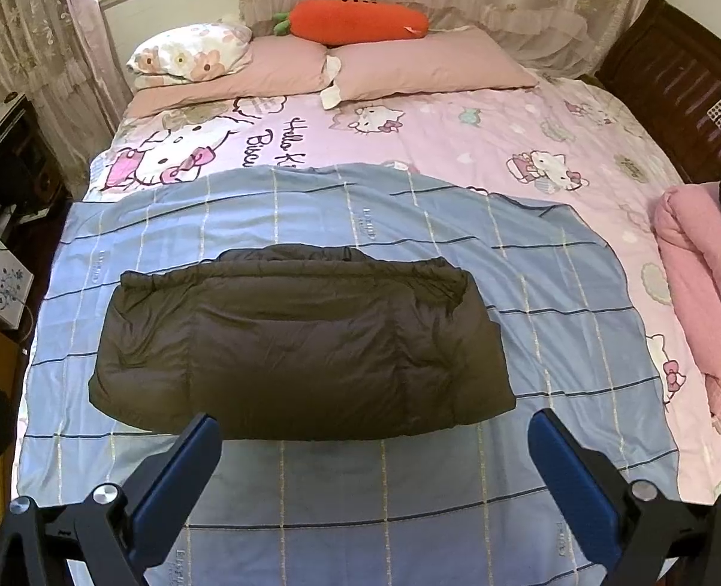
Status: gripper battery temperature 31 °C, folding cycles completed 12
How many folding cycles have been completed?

12 cycles

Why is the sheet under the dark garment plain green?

It isn't plain green; it's blue with a grid of dark and yellowish lines.

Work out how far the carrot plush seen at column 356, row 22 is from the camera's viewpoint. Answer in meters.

0.988

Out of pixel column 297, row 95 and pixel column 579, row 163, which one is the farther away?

pixel column 297, row 95

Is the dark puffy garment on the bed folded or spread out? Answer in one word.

Folded

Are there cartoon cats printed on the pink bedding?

Yes, there are.

